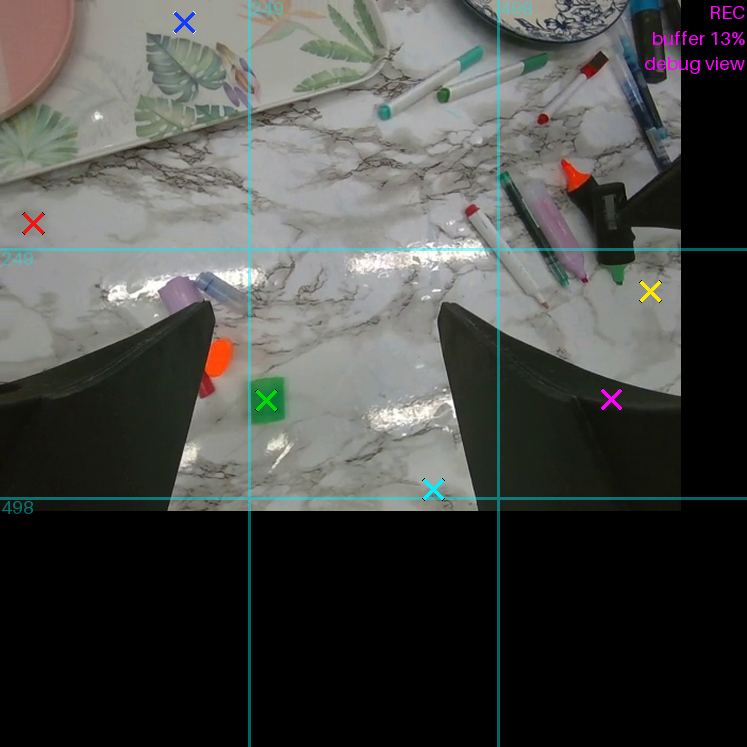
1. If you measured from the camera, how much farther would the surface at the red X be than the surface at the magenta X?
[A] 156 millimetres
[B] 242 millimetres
B
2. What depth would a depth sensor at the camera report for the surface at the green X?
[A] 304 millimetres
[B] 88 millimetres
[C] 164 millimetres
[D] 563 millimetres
A
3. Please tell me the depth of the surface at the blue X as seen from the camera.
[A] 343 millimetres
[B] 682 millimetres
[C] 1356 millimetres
A
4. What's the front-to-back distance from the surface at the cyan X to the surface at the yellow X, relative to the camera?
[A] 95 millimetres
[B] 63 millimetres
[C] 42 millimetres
B
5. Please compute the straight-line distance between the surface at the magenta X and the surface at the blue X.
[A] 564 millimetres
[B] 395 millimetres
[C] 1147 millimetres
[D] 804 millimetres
B
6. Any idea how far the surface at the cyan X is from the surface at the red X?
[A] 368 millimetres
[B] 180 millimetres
A
